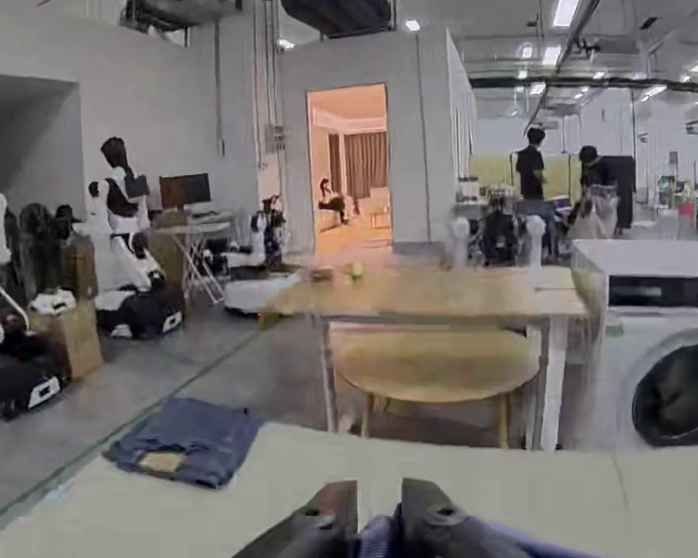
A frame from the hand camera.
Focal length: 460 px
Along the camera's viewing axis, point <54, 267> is 3.709 meters out.
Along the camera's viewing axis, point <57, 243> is 3.713 meters out.
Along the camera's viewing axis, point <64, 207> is 3.765 meters out.
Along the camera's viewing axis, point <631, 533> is 0.538 meters out.
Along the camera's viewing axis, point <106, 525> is 0.619 meters out.
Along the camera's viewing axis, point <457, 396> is 1.356 meters out.
